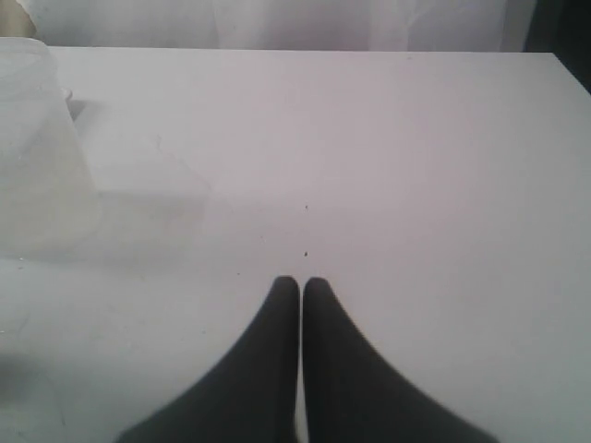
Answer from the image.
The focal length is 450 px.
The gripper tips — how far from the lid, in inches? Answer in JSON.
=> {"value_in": 10.4}
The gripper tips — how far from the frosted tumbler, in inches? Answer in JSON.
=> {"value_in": 10.6}
